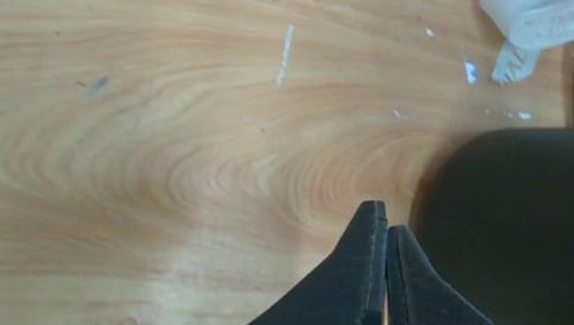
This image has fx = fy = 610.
Operator: How much is the distance from point (x=230, y=198) to point (x=538, y=112)? In millimetres, please. Digits only.
Robot: 167
Operator: From the viewpoint of this shot, is point (x=564, y=259) under 400 mm away? Reply YES or NO.
Robot: YES
Operator: Depth estimate for point (x=257, y=223), please. In millimetres, please. Digits only.
Robot: 210
Operator: Do you think point (x=230, y=198) or point (x=396, y=31) is closer to the camera?
Robot: point (x=230, y=198)
Operator: Can you estimate how far point (x=564, y=259) is from point (x=257, y=223)? In millimetres, please. Digits only.
Robot: 103
Operator: Say the depth of point (x=538, y=112). In millimetres, please. Digits only.
Robot: 285
Operator: Estimate the distance from the camera to point (x=289, y=140). In millimetres, please. Digits only.
Robot: 217
